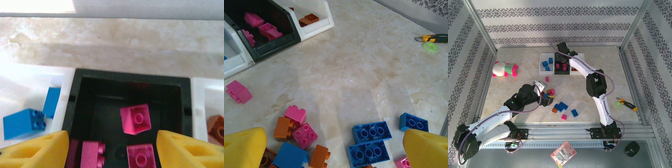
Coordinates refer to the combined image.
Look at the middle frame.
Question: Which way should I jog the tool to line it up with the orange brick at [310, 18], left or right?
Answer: left

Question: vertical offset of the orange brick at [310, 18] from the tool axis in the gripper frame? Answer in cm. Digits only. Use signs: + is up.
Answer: 7.2

